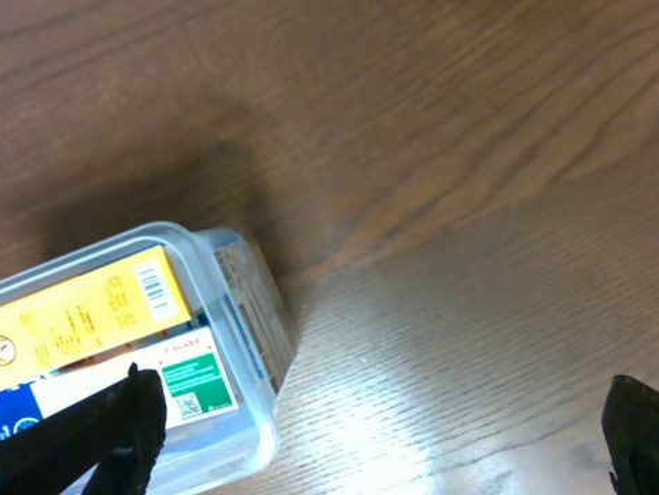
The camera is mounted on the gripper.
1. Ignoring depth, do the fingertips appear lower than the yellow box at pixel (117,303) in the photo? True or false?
true
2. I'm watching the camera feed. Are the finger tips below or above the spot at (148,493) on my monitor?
above
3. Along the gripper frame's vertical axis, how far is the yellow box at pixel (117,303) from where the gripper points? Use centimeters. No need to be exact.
down by 5 cm
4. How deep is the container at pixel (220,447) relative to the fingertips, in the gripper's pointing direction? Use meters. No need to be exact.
0.11 m
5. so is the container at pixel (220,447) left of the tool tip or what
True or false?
true
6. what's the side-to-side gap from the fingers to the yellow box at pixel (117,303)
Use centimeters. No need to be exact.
left by 13 cm
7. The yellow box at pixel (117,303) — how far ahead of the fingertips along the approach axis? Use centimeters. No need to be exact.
11 cm
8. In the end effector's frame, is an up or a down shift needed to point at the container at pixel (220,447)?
down
